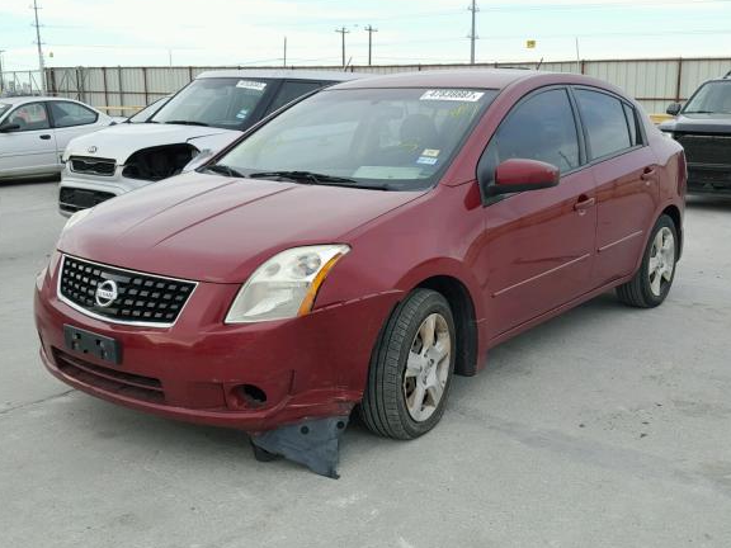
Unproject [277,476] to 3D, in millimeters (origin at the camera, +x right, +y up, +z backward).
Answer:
(-357, -820, -3499)

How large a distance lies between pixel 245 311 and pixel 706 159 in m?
9.50

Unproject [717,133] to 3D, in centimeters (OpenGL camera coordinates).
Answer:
(454, 181, -1114)

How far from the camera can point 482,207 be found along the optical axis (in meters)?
4.16

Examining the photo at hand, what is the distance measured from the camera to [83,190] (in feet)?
27.8

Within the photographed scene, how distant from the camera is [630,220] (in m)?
5.59

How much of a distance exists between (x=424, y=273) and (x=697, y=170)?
8790 millimetres

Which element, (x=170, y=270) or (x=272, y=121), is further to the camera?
(x=272, y=121)

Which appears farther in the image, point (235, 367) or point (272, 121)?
point (272, 121)

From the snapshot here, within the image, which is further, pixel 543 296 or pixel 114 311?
pixel 543 296

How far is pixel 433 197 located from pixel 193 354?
134 cm

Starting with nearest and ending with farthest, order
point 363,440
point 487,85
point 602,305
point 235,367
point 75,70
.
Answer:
point 235,367, point 363,440, point 487,85, point 602,305, point 75,70

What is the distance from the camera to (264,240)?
3480 millimetres

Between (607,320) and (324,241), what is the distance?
3099 millimetres

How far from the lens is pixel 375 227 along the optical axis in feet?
11.8

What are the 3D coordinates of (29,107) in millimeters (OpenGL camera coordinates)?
(-5342, 2656, -13669)

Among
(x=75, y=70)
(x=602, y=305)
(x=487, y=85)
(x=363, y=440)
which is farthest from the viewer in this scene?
(x=75, y=70)

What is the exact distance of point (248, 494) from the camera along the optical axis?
3344 mm

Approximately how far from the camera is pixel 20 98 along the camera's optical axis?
1390 cm

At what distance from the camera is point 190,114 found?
928 cm

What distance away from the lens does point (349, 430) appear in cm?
395

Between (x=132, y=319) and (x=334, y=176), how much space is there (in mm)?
1303

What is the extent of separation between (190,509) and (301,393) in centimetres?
60
